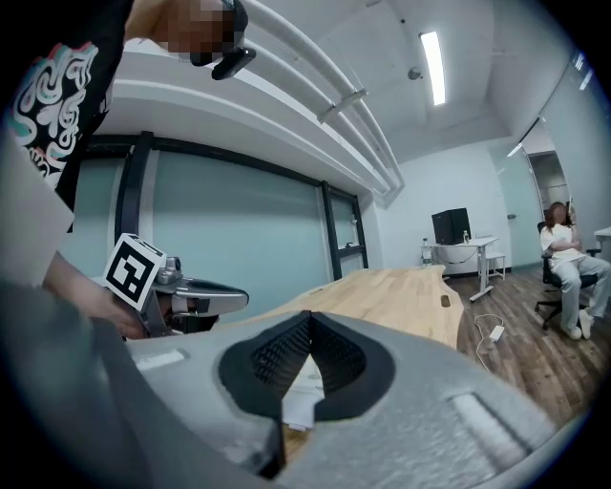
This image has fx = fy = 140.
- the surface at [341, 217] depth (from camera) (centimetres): 207
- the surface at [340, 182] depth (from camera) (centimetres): 178
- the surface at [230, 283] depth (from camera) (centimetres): 89
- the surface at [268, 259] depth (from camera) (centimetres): 113
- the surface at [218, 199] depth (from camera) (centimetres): 89
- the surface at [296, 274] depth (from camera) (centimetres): 132
